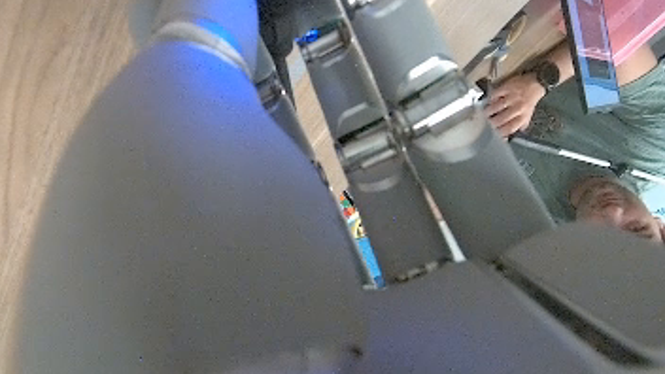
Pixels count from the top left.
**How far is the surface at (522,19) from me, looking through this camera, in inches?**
30.5 inches

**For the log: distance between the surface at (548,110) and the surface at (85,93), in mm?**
1263 millimeters

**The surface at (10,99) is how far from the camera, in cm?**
15.8 centimeters

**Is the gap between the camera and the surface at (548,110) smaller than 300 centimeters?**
yes

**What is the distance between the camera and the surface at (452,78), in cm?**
9.9 centimeters

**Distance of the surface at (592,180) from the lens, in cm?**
121.3 centimeters

